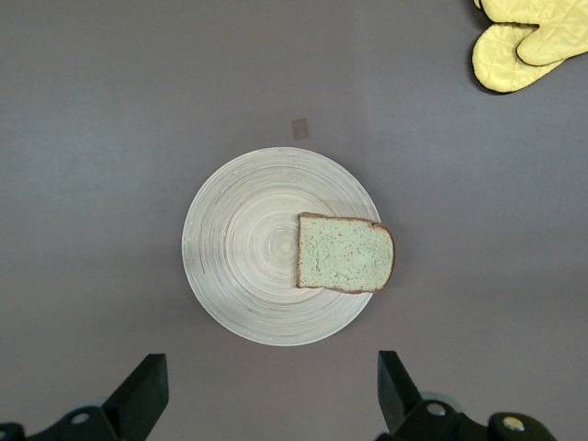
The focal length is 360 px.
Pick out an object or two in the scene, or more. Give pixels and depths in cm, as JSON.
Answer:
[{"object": "bread", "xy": [344, 253], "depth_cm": 52.1}, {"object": "plate", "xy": [249, 256], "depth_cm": 56.4}]

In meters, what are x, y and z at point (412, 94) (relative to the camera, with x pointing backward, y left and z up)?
(-0.533, -0.175, 0.196)

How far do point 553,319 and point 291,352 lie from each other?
1.375 ft

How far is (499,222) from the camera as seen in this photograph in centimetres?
54.4

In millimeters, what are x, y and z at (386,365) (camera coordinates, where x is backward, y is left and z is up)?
(-136, -34, -54)

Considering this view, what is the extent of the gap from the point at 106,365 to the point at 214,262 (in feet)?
0.895

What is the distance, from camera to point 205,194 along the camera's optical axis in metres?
0.528

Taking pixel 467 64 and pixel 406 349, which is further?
pixel 406 349

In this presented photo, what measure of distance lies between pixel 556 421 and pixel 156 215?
0.730 m

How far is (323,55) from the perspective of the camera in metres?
0.534

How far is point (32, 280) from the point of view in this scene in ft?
1.943

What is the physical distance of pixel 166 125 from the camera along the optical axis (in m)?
0.556

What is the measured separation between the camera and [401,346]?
57.8 cm

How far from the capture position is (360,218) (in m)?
0.528

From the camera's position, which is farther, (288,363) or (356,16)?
(288,363)

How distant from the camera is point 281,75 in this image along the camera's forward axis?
1.774 ft

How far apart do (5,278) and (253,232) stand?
429 mm

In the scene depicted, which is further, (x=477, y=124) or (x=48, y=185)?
(x=48, y=185)
